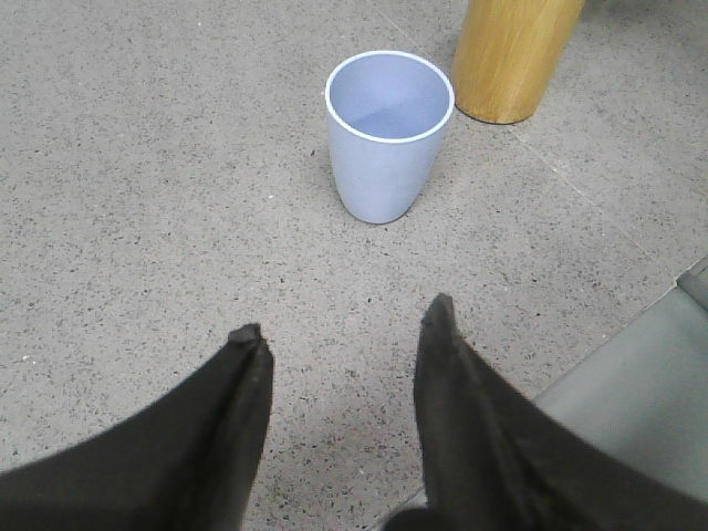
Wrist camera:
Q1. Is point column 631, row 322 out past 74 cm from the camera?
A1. No.

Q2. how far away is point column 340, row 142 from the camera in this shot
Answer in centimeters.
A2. 32.9 cm.

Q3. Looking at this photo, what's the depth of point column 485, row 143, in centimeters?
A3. 45.5 cm.

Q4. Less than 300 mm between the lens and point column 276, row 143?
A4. No.

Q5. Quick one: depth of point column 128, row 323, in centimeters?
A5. 35.8 cm.

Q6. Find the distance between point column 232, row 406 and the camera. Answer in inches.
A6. 3.5 in.

